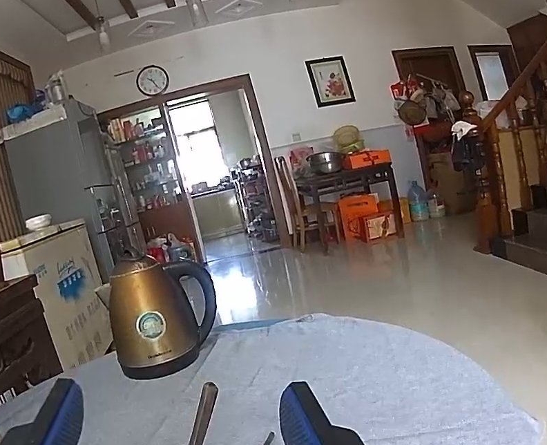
Q1. Is the surface at <416, 347> farther from the camera than the surface at <230, 124>?
A1. No

Q2. Find the depth of the surface at <476, 105>.
A2. 9.9 feet

Q3. i need the depth for the surface at <527, 390>
A3. 4.3 feet

Q4. How far is it from the surface at <144, 232> over to the surface at <476, 105>?
A4. 12.0 feet

Q5. The surface at <144, 232> — depth?
A5. 15.2 feet

Q6. Say the depth of the surface at <308, 402>.
A6. 0.3 feet

Q7. is the surface at <148, 433> further away than 4 feet from cam
A7. No

